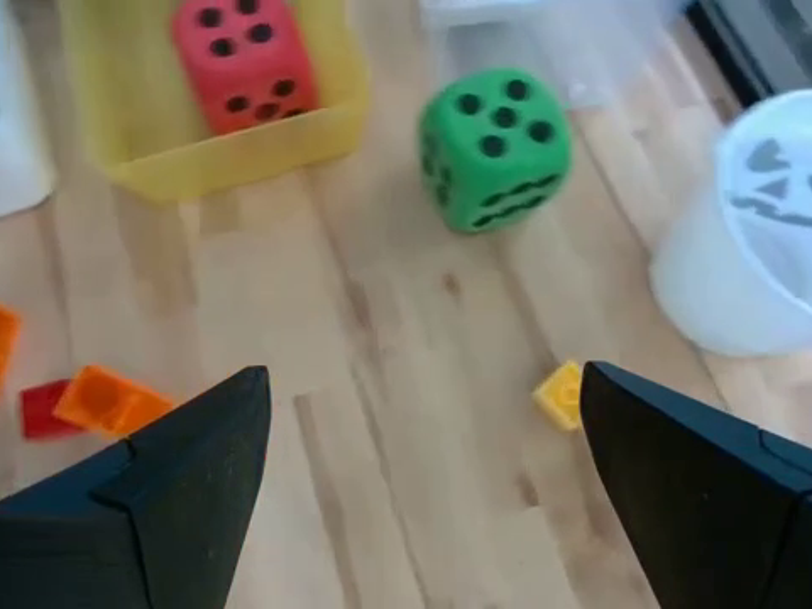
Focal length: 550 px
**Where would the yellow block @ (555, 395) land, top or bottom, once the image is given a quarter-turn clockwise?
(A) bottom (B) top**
A

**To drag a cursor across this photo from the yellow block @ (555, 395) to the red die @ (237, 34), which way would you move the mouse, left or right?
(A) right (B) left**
B

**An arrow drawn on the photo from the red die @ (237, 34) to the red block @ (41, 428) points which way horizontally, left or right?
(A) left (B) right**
A

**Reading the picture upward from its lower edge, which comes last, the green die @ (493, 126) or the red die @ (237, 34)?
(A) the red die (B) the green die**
A

